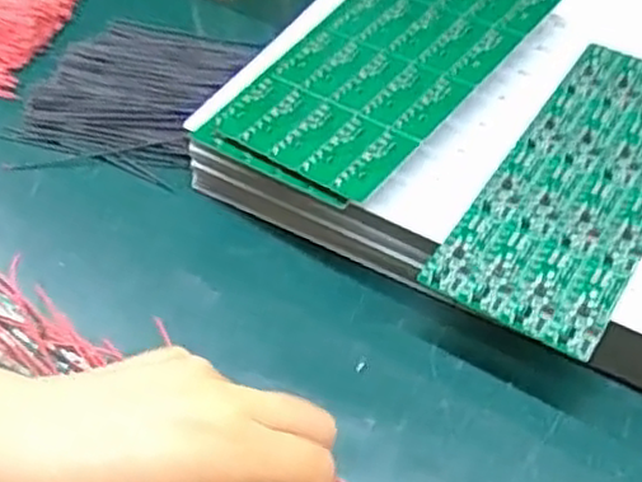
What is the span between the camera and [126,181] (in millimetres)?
471

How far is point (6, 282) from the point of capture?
42.6cm

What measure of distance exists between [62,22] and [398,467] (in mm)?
380

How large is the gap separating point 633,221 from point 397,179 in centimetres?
11.4

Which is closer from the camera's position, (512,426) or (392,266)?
(512,426)

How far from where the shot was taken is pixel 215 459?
0.254m

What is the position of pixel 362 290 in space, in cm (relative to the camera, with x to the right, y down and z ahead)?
(2.1, 2.5, 40.9)

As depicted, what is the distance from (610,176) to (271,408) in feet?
0.689

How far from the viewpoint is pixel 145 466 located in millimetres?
254

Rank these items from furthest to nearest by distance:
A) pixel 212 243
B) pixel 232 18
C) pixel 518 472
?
pixel 232 18 > pixel 212 243 > pixel 518 472

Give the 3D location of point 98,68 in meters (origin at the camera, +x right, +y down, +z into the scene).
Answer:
(-0.140, -0.109, 0.522)

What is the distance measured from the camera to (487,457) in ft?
1.154

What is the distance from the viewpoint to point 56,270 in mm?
436

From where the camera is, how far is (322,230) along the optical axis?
0.421 m

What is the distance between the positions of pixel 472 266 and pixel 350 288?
71mm

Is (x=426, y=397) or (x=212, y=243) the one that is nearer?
(x=426, y=397)

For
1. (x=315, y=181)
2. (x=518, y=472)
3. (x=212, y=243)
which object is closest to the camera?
(x=518, y=472)

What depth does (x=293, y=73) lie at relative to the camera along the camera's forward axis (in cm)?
44.4

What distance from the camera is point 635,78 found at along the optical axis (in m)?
0.432

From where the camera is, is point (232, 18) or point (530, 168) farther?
point (232, 18)

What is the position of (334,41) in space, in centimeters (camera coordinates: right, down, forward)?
(0.8, -11.2, 45.6)

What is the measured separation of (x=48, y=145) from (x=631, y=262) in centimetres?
33.1

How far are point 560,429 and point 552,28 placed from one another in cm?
23.3
